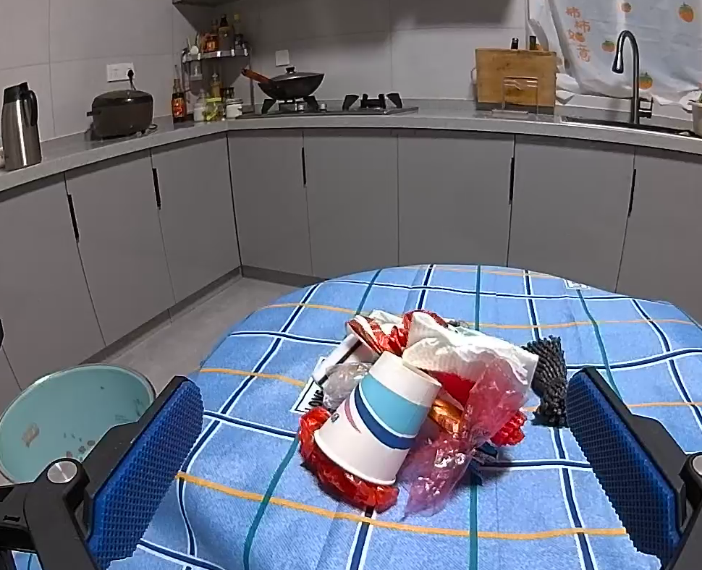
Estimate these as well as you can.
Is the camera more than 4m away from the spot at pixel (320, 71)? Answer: no
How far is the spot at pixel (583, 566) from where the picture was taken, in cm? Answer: 23.0cm
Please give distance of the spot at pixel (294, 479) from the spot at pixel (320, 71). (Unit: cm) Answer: 223.2cm
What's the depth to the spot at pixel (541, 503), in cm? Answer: 30.0cm
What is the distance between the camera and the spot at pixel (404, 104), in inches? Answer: 78.4in
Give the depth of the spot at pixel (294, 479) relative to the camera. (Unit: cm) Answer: 33.8cm
